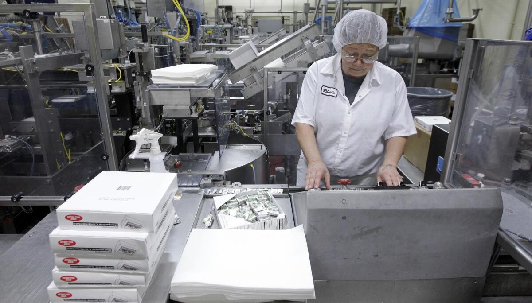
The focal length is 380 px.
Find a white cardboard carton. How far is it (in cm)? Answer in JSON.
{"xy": [108, 242], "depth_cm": 89.7}
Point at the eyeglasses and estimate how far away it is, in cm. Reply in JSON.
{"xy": [356, 58], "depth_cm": 163.8}
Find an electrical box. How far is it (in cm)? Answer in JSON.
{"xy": [103, 34], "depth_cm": 192.7}
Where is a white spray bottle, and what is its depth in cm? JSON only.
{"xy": [153, 149], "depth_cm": 132.7}
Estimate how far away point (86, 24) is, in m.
1.756
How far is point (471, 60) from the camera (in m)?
1.401
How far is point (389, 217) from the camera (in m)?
1.045
